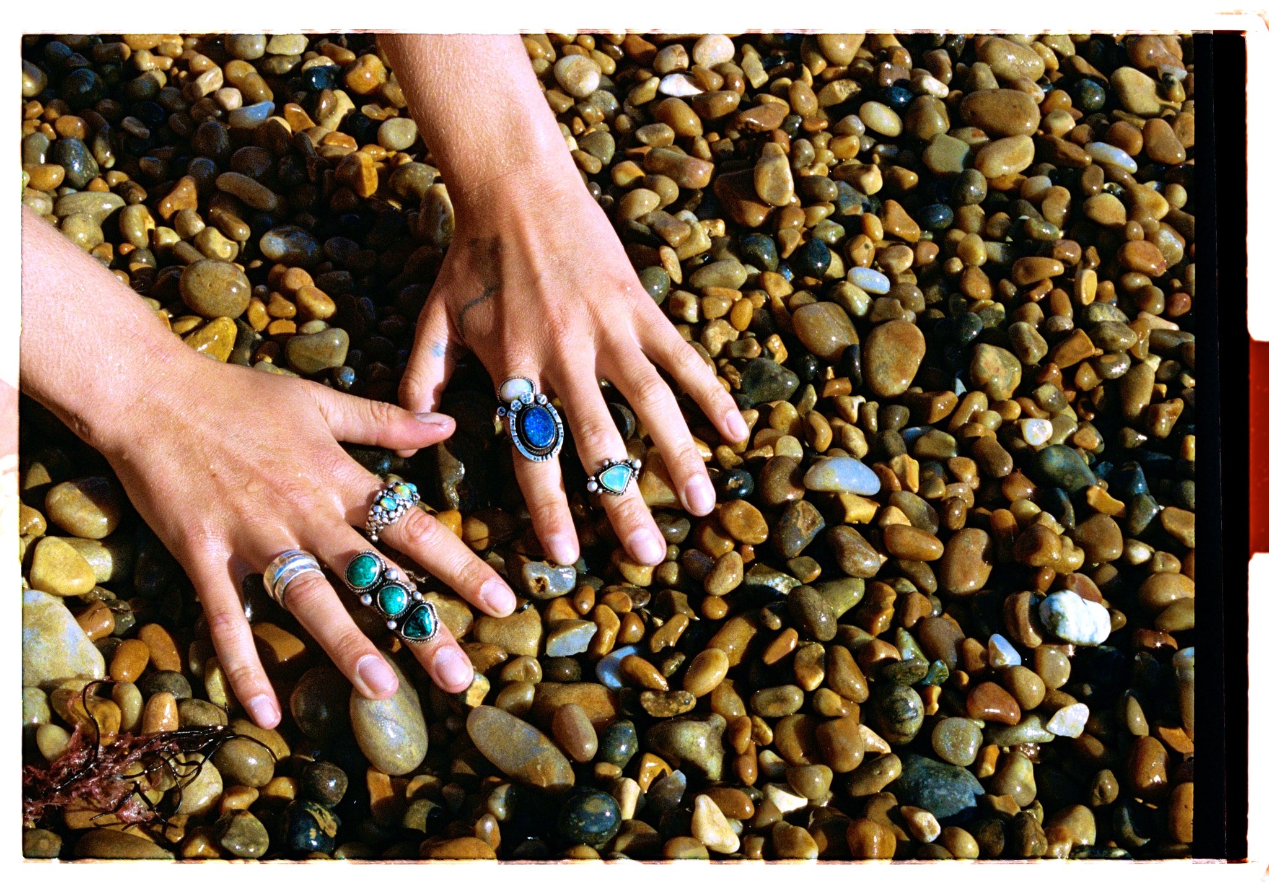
- Tell me how far it is between the opal ring at <392, 597> and the silver setting at <517, 414>.
- roughly 12.0 cm
- how long the silver setting at <517, 414> in real life
- roughly 4.7 cm
- Am I right that the pebble at <390, 729> is wider than 5.5 cm? Answer yes or no.
- no
- How wide is the silver setting at <517, 414>, so I know how far to open the claw?
- roughly 2.7 cm
- How long is the opal ring at <392, 597> please?
- roughly 5.2 cm
- Teleop here, how wide is the opal ring at <392, 597> so I can set the jaws?
- roughly 2.1 cm
- I'd like the real length of the pebble at <390, 729>, please.
- roughly 5.1 cm
